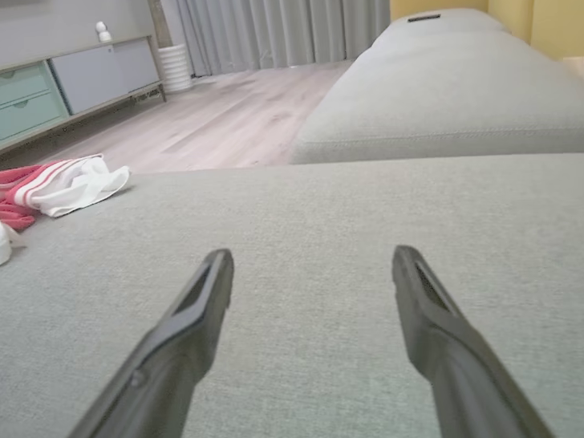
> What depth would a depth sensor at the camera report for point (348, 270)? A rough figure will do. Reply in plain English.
As far as I can tell, point (348, 270) is 267mm from the camera.
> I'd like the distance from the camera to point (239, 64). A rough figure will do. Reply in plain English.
From the viewpoint of this photo, point (239, 64) is 4062mm away.
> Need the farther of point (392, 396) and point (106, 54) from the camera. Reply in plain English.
Of point (392, 396) and point (106, 54), the camera is farther from point (106, 54).
